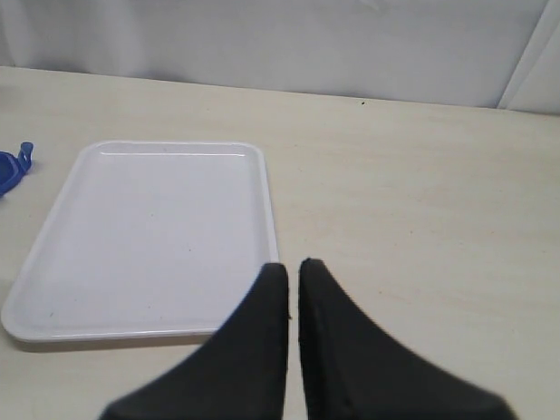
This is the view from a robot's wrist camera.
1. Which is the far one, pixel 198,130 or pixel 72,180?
pixel 198,130
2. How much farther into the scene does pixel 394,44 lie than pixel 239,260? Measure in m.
0.205
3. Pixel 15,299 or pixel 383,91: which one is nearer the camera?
pixel 15,299
